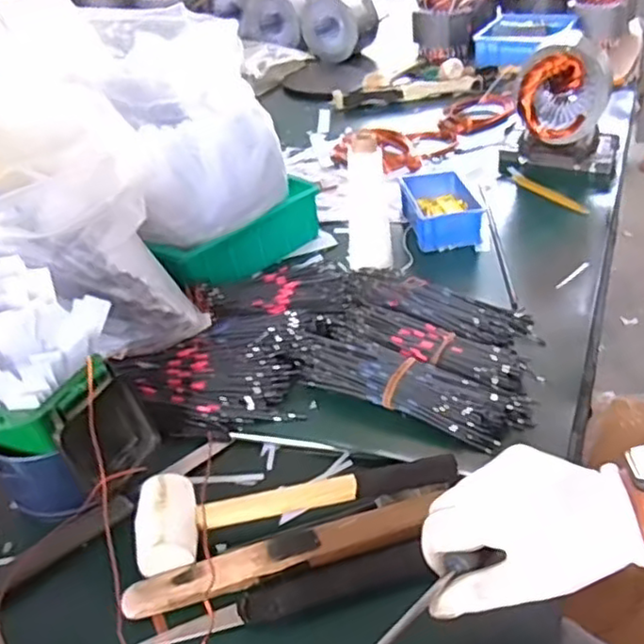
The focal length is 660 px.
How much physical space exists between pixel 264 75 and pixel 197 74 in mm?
846

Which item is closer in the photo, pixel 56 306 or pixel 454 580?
pixel 454 580

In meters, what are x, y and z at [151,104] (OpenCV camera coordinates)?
(-0.169, -0.223, 0.770)

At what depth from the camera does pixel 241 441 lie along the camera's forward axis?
2.127ft

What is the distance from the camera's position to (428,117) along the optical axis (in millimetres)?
1473

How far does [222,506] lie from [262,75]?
1.219m

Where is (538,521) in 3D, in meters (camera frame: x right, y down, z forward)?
(0.126, 0.116, 0.358)

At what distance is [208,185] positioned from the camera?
0.800 metres

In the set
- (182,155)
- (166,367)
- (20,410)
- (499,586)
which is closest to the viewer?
(499,586)

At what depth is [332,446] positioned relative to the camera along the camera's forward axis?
62.8 cm

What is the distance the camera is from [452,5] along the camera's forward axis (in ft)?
5.940

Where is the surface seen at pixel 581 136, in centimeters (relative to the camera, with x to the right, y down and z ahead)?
(44.2, -31.2, 109.0)

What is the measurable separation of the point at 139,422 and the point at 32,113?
372mm

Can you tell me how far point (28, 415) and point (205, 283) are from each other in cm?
32.2

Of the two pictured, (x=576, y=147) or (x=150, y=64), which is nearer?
(x=150, y=64)

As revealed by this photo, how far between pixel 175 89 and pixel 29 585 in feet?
1.692

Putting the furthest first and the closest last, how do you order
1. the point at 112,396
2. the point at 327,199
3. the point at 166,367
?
the point at 327,199 > the point at 166,367 > the point at 112,396

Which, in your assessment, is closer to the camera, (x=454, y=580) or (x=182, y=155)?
(x=454, y=580)

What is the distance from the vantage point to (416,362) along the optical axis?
26.08 inches

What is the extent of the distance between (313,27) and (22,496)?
1.539 m

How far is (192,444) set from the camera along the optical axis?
668 mm

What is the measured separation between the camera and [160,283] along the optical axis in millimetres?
743

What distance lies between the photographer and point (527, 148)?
113.5 centimetres
